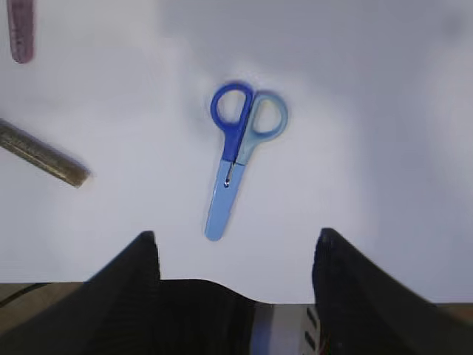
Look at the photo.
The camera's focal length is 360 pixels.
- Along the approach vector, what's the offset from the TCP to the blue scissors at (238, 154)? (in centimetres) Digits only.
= 13.5
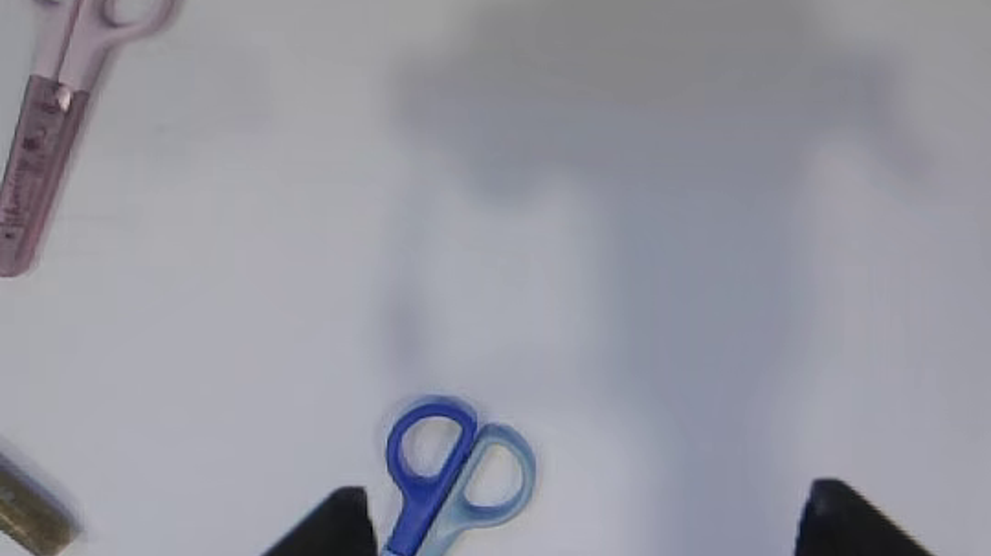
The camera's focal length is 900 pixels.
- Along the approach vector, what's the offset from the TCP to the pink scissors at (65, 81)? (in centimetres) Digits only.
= 21.7
